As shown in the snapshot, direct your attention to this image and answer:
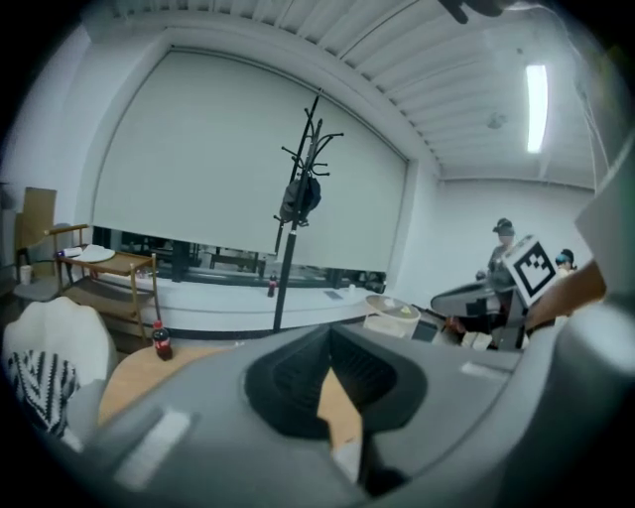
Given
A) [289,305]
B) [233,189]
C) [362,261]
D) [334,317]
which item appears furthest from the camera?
[362,261]

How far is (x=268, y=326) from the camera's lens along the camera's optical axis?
1173mm

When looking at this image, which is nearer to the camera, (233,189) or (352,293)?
(233,189)

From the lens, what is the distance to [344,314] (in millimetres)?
1621

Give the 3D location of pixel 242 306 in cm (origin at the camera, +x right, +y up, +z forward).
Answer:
(-64.1, -43.4, 105.0)

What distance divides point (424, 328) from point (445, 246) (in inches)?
69.61

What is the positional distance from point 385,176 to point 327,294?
5.703 ft

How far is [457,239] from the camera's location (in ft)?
7.12

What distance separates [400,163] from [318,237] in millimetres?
1838

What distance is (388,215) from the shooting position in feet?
6.66

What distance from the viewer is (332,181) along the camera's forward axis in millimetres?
1472

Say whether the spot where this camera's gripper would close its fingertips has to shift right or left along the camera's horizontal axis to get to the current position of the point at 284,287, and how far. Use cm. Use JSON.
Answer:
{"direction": "left", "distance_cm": 24.8}

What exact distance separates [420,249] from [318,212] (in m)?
1.94

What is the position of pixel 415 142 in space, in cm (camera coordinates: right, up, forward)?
(135.0, 161.9, 174.4)

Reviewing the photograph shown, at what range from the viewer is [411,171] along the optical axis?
2.05 m

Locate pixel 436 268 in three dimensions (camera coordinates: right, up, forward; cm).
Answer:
(207.5, -33.0, 241.2)

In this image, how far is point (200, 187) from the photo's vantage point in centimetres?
89.1

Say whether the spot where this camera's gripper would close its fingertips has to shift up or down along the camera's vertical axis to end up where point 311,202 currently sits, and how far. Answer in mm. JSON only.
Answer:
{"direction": "up", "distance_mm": 321}

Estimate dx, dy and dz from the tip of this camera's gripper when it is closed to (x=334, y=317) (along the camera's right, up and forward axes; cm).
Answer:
(10.5, -68.3, 144.3)

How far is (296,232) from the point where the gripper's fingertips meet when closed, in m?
0.77

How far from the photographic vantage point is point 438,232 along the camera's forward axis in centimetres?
245.2

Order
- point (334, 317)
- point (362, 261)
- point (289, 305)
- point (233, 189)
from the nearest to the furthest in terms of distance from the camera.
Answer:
point (233, 189)
point (289, 305)
point (334, 317)
point (362, 261)

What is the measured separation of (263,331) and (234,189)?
3.971ft

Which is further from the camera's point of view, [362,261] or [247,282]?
[362,261]

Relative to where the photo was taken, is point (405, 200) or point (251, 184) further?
point (405, 200)

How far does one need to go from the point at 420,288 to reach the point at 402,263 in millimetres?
1030

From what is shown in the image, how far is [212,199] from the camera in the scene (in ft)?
3.15
